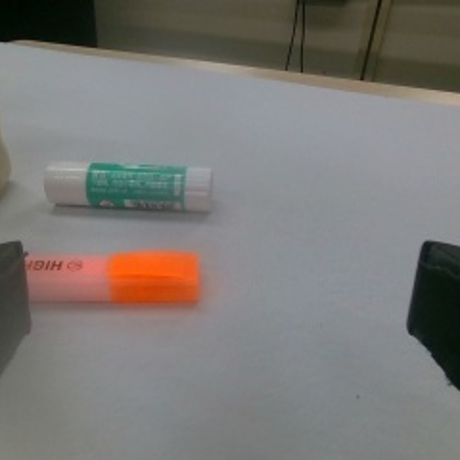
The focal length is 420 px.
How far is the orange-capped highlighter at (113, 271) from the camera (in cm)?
18.3
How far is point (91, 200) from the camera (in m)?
0.24
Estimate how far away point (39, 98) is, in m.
0.40
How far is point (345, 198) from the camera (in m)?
0.25
